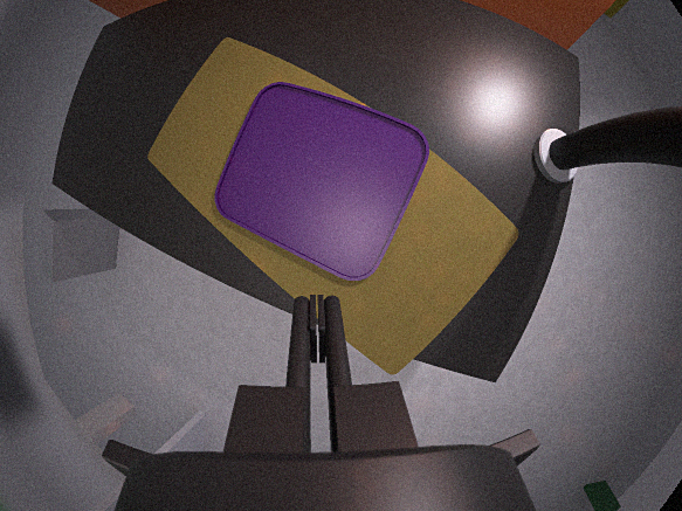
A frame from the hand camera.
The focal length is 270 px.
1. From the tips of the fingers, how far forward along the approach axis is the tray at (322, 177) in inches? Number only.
12.8
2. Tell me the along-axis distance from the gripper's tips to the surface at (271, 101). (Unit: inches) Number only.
15.3
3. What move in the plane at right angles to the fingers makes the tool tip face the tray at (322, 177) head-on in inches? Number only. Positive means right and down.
0.5, -0.3
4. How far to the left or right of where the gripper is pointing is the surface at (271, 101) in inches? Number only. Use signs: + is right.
-2.9
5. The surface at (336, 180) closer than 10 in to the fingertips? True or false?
False.
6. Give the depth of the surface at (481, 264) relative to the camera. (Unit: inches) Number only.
14.1
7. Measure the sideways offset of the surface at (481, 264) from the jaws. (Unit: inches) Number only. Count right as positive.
10.0
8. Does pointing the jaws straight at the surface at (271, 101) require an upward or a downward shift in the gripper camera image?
up
